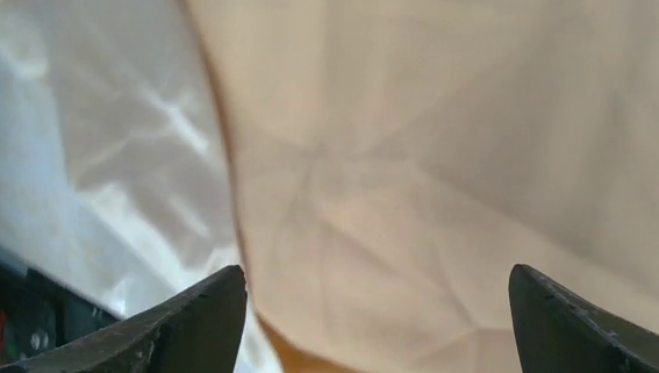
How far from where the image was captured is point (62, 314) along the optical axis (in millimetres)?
434

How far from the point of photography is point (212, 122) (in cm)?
30.3

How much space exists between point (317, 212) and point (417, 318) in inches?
3.12

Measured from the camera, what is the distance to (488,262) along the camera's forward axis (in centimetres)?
23.4

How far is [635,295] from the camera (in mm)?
201

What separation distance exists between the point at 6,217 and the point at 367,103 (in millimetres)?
353

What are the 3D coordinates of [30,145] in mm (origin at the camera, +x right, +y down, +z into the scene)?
(-222, -30, 405)

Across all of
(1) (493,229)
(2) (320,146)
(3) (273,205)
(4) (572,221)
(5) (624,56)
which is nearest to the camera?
(5) (624,56)

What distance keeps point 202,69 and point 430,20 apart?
5.50 inches

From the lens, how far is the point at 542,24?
20.0 centimetres

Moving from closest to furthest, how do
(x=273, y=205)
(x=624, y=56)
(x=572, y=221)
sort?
(x=624, y=56) → (x=572, y=221) → (x=273, y=205)

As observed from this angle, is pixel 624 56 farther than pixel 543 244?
No

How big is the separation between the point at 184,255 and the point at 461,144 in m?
0.204

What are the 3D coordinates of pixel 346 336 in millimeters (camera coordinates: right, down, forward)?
(11, 87, 289)

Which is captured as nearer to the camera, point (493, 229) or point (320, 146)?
point (493, 229)

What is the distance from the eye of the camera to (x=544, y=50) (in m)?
0.201

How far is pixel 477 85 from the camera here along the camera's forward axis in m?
0.219

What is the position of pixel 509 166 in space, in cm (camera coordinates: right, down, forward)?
(8.1, -0.9, 21.9)

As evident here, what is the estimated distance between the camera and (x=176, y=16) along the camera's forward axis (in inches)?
11.86

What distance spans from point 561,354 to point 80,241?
1.255ft

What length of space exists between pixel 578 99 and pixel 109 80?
0.284 meters

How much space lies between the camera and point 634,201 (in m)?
0.194
